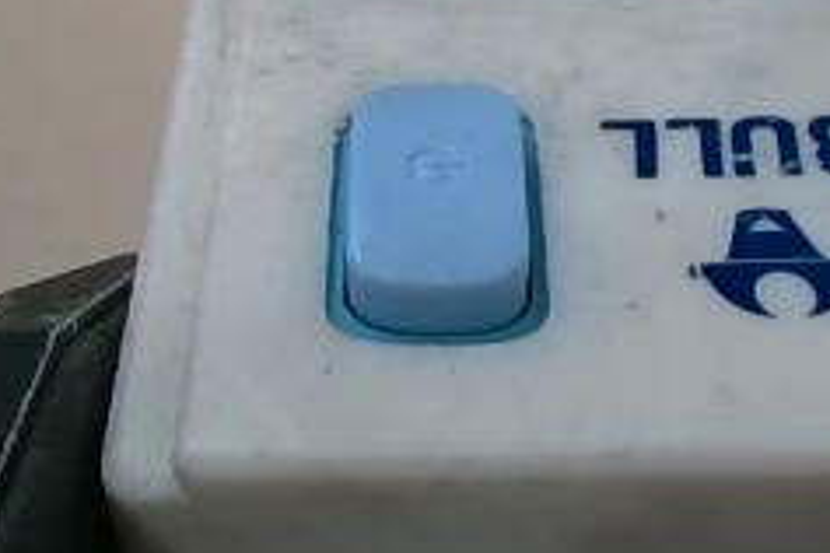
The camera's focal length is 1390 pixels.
I'd like to know the width of the blue end switch at <432, 197>.
around 1.1 cm

What's the straight distance from the blue end switch at <432, 197> over to the power strip at <604, 344>?
around 1.3 cm

Looking at this photo, what's the depth of the blue end switch at <432, 197>?
around 7.9 cm

The power strip at <604, 344> — depth?
around 7.6 cm

